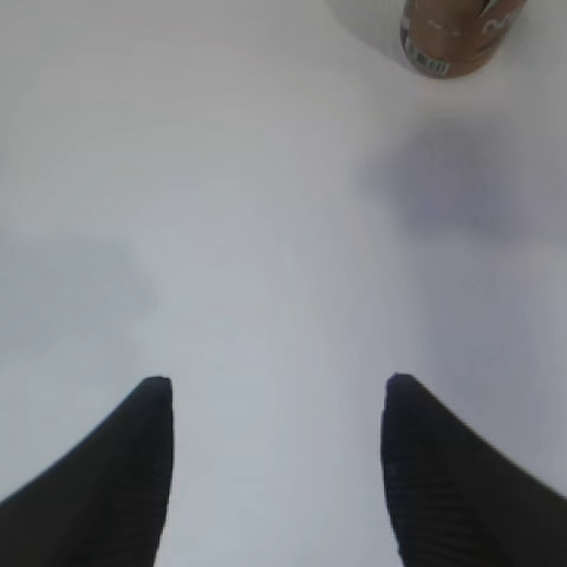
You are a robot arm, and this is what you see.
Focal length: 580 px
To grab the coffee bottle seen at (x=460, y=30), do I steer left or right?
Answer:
Right
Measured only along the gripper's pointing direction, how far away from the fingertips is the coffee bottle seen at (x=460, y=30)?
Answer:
About 215 millimeters
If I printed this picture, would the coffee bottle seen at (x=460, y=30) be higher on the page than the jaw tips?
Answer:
Yes
